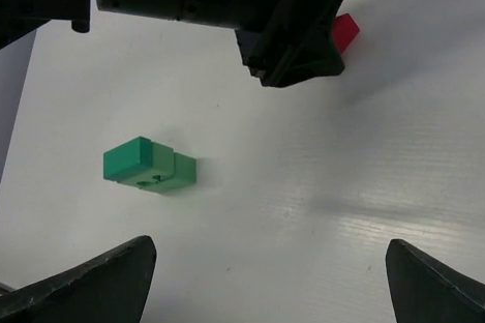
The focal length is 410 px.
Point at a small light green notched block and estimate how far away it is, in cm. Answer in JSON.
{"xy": [147, 166], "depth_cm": 39.7}
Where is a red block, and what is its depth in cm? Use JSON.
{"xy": [344, 29], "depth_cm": 35.5}
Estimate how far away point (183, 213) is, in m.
0.447
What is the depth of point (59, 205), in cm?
59.2
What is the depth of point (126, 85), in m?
0.545
